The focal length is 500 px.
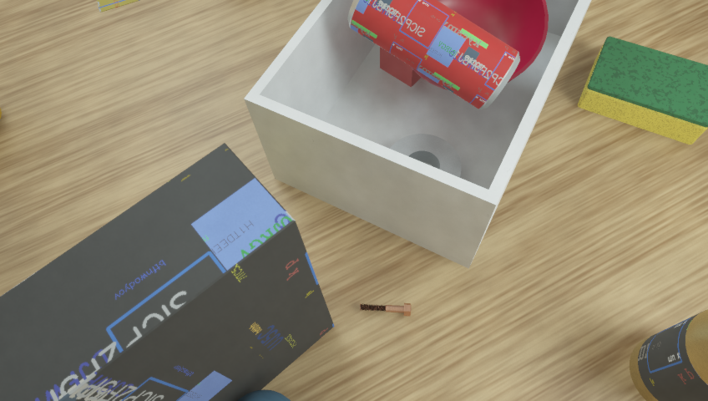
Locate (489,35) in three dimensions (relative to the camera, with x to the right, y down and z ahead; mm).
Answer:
(105, -128, 386)

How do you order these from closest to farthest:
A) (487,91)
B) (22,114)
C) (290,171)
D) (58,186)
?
1. (487,91)
2. (290,171)
3. (58,186)
4. (22,114)

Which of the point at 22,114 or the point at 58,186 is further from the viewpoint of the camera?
the point at 22,114

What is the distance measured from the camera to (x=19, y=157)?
1.680ft

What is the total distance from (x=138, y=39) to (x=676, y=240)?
594mm

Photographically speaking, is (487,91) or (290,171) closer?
(487,91)

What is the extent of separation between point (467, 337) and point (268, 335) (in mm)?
171

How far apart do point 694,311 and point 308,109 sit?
36.8 centimetres

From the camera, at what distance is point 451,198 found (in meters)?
0.346

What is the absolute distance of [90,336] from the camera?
0.212 metres

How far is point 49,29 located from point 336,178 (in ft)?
1.436

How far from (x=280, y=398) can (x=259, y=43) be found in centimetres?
39.0

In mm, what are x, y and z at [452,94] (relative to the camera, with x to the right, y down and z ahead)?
(102, -109, 515)

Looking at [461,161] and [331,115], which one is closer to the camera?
[461,161]

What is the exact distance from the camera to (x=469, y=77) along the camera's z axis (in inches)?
15.07

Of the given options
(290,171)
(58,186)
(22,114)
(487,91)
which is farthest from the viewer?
(22,114)

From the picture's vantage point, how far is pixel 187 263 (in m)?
0.225

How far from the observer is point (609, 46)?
492 millimetres

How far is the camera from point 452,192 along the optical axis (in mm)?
339

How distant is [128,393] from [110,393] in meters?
0.014

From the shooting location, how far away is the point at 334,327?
0.413m

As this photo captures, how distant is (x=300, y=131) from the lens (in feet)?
1.233

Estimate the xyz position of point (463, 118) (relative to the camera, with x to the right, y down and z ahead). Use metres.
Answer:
(0.110, -0.082, 0.501)
